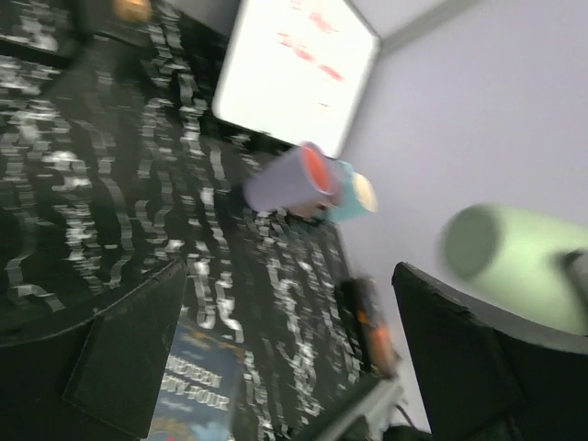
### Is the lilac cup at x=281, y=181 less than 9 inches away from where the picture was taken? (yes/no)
No

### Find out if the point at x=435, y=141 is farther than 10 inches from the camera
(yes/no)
Yes

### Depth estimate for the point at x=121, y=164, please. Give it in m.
Roughly 0.419 metres

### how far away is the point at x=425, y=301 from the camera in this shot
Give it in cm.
Roughly 11.6 centimetres

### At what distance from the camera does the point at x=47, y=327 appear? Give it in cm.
Roughly 7.7 centimetres

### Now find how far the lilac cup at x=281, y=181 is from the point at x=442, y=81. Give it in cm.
Roughly 49.1 centimetres

